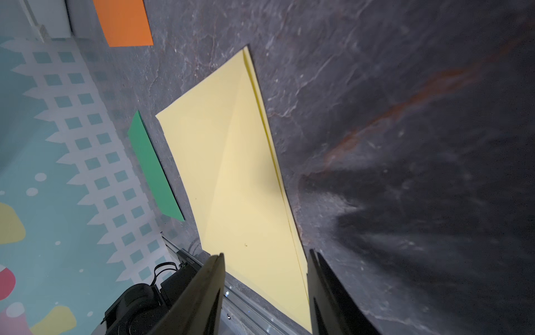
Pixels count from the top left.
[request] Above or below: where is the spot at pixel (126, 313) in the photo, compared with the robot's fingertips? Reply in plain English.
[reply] The spot at pixel (126, 313) appears below the robot's fingertips in the photo.
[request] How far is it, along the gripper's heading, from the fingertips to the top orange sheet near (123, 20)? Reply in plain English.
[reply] In the pointing direction, the distance still to close between the jaws and the top orange sheet near (123, 20) is 19 centimetres.
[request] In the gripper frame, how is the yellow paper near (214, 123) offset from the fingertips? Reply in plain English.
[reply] In the gripper's frame, the offset from the fingertips to the yellow paper near (214, 123) is 4 centimetres left, 5 centimetres up and 8 centimetres forward.
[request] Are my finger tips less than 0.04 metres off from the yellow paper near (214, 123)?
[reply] no
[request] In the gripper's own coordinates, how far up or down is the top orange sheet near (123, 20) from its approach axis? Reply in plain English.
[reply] For the arm to point straight at the top orange sheet near (123, 20), its up/down shift in the tool frame is 13 centimetres up.
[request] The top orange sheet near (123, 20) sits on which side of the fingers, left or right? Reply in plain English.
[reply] With the gripper as reference, the top orange sheet near (123, 20) sits to the left.
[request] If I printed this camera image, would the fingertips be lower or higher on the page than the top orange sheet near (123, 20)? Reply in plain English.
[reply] In the camera image, the fingertips appear lower than the top orange sheet near (123, 20).
